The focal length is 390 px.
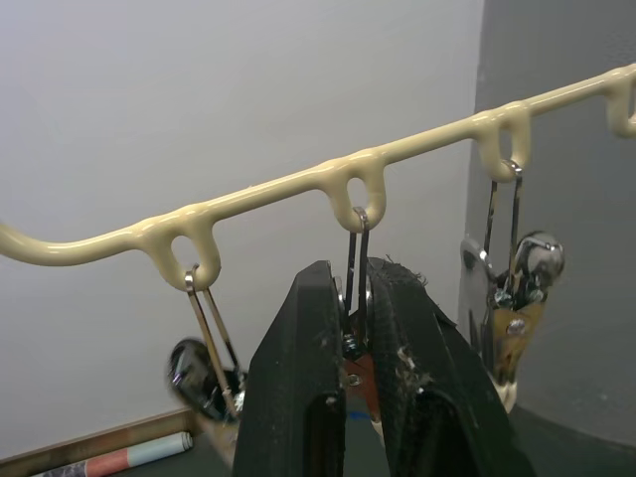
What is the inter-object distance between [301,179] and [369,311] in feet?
0.131

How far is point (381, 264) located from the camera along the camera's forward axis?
9.0 cm

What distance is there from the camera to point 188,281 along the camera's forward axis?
0.351ft

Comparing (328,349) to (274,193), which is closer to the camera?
(328,349)

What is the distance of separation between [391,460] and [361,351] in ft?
0.084

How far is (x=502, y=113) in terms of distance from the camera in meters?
0.118

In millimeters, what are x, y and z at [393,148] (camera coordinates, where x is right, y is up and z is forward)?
(23, 26, 113)

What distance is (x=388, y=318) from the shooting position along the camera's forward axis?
74 mm

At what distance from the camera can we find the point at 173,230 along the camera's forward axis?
103 millimetres

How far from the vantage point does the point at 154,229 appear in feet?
0.329

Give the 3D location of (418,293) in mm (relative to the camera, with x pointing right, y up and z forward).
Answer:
(21, -11, 78)

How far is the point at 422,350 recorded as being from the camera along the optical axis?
0.211ft

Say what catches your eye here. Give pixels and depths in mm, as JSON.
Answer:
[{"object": "metal clip", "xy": [357, 329], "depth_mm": 91}]

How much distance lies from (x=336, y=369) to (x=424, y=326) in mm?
18

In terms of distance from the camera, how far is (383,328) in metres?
0.076

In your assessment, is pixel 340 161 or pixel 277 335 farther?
pixel 340 161

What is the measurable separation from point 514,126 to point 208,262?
0.101 m
